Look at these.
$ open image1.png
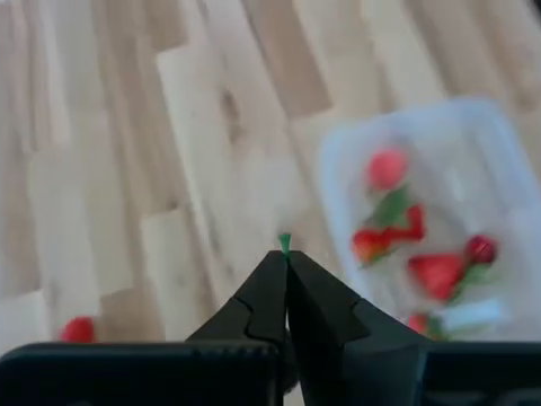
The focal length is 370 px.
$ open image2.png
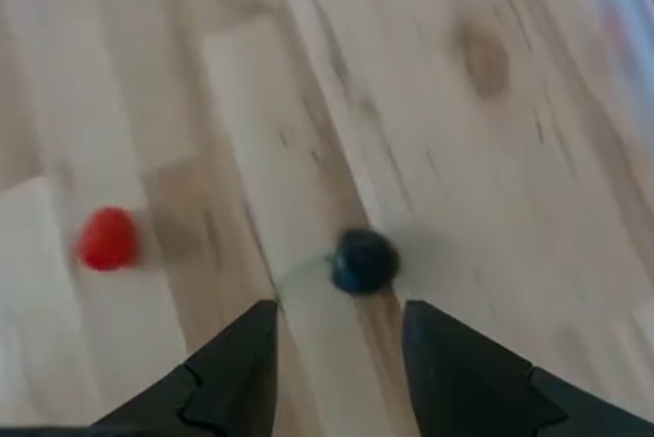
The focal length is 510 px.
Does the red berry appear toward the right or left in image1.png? Right
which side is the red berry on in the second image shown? Left
